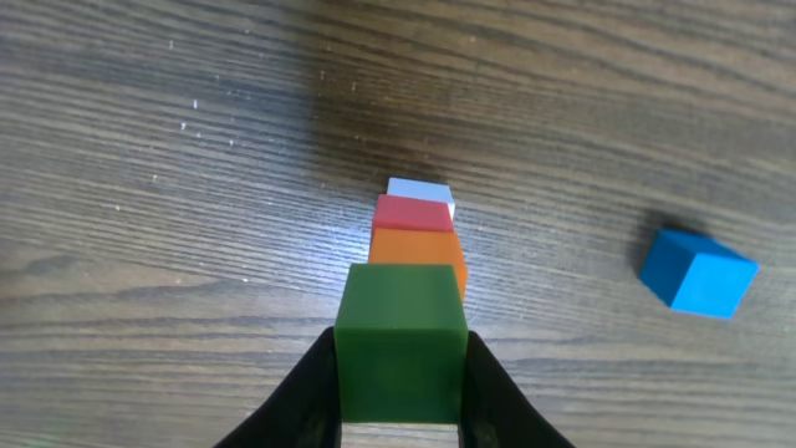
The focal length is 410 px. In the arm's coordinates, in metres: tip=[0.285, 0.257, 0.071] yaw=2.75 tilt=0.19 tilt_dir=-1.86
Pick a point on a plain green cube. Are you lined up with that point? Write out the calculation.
Plain green cube: pixel (401, 326)
Spot straight below the gripper: (397, 353)
Gap right in the picture ≈ 0.001 m
Gap up in the picture ≈ 0.016 m
Picture right, in the arm's axes = (cos(yaw), sin(yaw)) = (cos(2.75), sin(2.75)) = (-0.924, 0.382)
Picture up, in the arm's axes = (-sin(yaw), cos(yaw)) = (-0.382, -0.924)
Move = gap right · picture right + gap up · picture up = 0.001 · (-0.924, 0.382) + 0.016 · (-0.382, -0.924) = (-0.007, -0.014) m
New position = tip + move = (0.285, 0.257) + (-0.007, -0.014) = (0.278, 0.243) m
Length of the move = √((-0.007)² + (-0.014)²) = 0.016 m
Lined up (within 0.02 m)? 0.016 < 0.02, so yes
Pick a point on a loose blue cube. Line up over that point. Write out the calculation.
Loose blue cube: pixel (697, 270)
Spot straight below the gripper: (397, 353)
Gap right in the picture ≈ 0.116 m
Gap up in the picture ≈ -0.002 m
Picture right, in the arm's axes = (cos(yaw), sin(yaw)) = (cos(2.75), sin(2.75)) = (-0.924, 0.382)
Picture up, in the arm's axes = (-sin(yaw), cos(yaw)) = (-0.382, -0.924)
Move = gap right · picture right + gap up · picture up = 0.116 · (-0.924, 0.382) + (-0.002) · (-0.382, -0.924) = (-0.106, 0.046) m
New position = tip + move = (0.285, 0.257) + (-0.106, 0.046) = (0.179, 0.303) m
Length of the move = √((-0.106)² + 0.046²) = 0.116 m
Lined up before moving (within 0.02 m)? 0.116 ≥ 0.02, so no
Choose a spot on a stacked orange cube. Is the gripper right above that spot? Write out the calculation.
Stacked orange cube: pixel (418, 247)
Spot straight below the gripper: (397, 353)
Gap right in the picture ≈ 0.005 m
Gap up in the picture ≈ 0.018 m
Picture right, in the arm's axes = (cos(yaw), sin(yaw)) = (cos(2.75), sin(2.75)) = (-0.924, 0.382)
Picture up, in the arm's axes = (-sin(yaw), cos(yaw)) = (-0.382, -0.924)
Move = gap right · picture right + gap up · picture up = 0.005 · (-0.924, 0.382) + 0.018 · (-0.382, -0.924) = (-0.011, -0.015) m
New position = tip + move = (0.285, 0.257) + (-0.011, -0.015) = (0.274, 0.242) m
Length of the move = √((-0.011)² + (-0.015)²) = 0.019 m
Lined up (within 0.02 m)? 0.019 < 0.02, so yes
